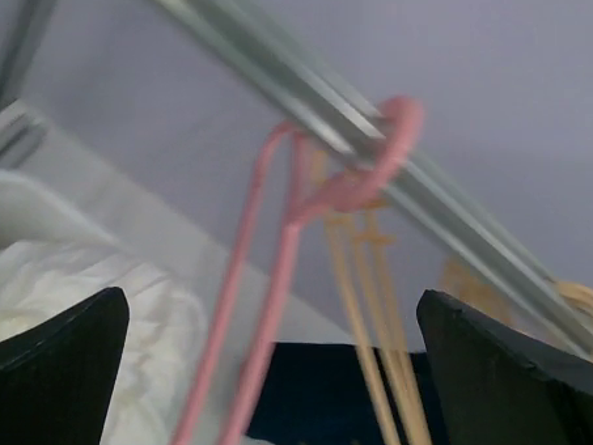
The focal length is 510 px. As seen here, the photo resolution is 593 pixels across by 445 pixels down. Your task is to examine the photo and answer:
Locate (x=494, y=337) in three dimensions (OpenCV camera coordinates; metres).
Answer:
(0.041, 0.024, 0.106)

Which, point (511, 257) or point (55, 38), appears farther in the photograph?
point (55, 38)

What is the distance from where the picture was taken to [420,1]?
0.567m

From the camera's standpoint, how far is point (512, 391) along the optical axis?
9.3cm

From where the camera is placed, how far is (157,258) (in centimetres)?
79.2

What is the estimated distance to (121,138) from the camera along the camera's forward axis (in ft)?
2.526

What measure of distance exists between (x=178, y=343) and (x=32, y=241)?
0.177 meters

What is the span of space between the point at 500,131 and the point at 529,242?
0.668 ft

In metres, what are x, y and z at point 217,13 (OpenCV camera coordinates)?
(-0.038, -0.102, 0.251)

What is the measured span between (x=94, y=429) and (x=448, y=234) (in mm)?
250

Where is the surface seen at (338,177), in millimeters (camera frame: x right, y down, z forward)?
(24, -26, 295)

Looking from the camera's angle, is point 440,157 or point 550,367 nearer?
point 550,367

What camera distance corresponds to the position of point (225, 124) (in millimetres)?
722

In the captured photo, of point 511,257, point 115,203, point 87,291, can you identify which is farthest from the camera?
point 115,203

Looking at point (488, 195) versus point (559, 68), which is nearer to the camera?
point (559, 68)

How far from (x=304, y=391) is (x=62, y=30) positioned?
1.850 ft

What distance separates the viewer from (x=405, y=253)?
810 mm

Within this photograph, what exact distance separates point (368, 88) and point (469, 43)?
0.411ft

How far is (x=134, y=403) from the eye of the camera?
1.365ft

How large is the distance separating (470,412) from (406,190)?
0.198 metres

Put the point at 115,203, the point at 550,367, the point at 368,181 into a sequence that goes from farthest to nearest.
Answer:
1. the point at 115,203
2. the point at 368,181
3. the point at 550,367

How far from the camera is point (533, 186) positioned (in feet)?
2.296

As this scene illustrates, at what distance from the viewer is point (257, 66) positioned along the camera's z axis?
10.45 inches
